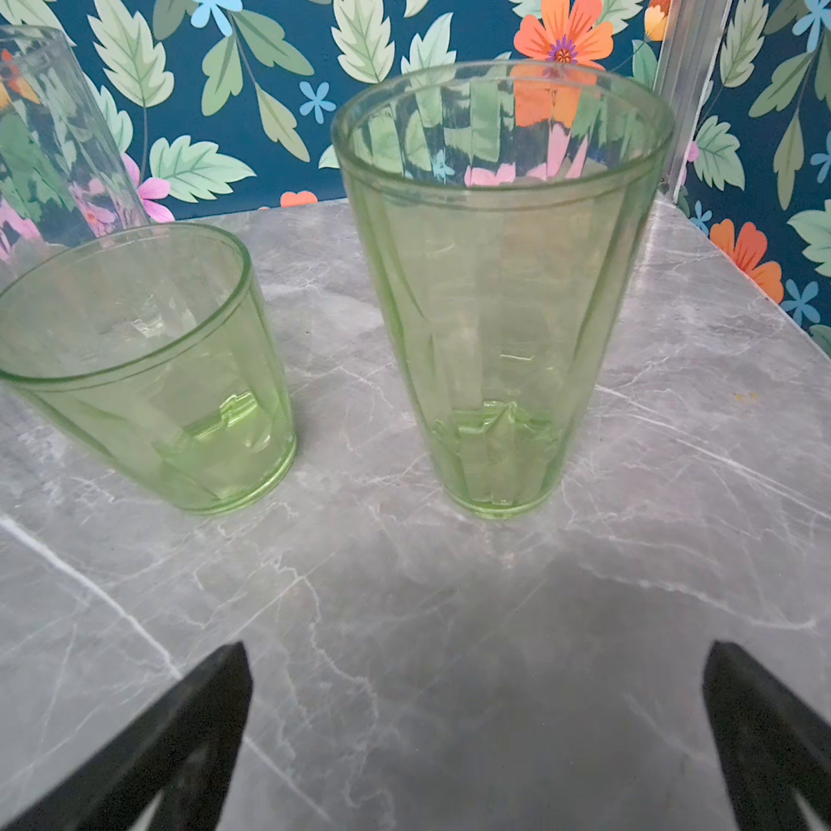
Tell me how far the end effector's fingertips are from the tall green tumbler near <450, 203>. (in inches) 3.4
